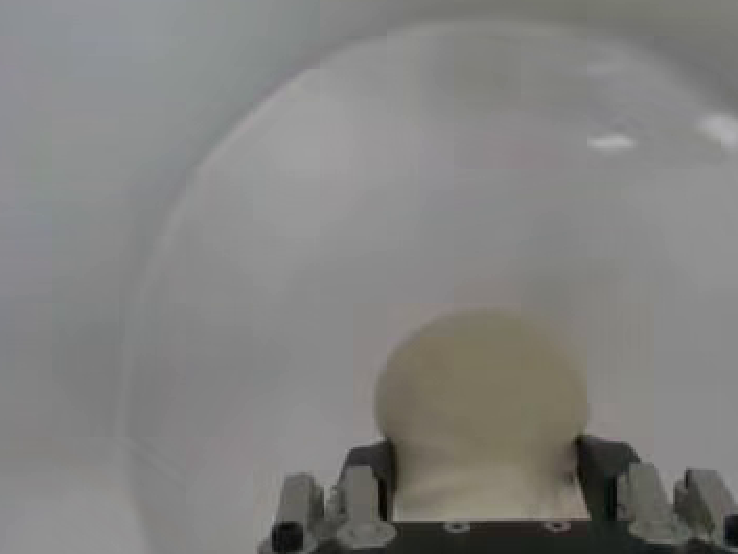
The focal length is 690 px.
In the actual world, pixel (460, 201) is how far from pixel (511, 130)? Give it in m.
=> 0.038m
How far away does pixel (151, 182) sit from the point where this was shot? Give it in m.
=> 0.297m
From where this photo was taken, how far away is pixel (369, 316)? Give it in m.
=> 0.297m
